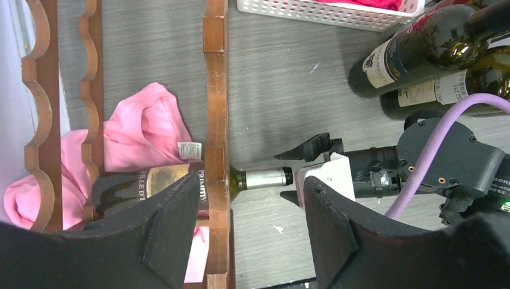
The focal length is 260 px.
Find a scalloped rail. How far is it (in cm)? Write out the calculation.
Pixel: (91, 19)
Edges: (80, 91), (103, 90)
Span in the image = √((103 - 80)² + (91 - 90)²) = 23 px
Physical span ≈ 3.6 cm
Distance = focal length · physical span / span in the image = 260 · 3.6 / 23 = 40.7 cm
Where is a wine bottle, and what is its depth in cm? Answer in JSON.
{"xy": [119, 189], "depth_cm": 35.9}
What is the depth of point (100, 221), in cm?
7.9
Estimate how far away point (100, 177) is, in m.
0.363
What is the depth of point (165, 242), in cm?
9.2
